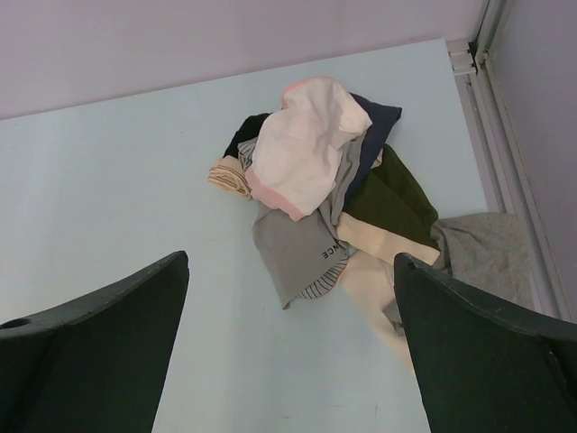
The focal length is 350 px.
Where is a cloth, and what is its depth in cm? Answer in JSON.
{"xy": [291, 175], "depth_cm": 41.8}
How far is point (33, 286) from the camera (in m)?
0.559
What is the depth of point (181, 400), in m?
0.444
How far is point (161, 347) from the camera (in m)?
0.119
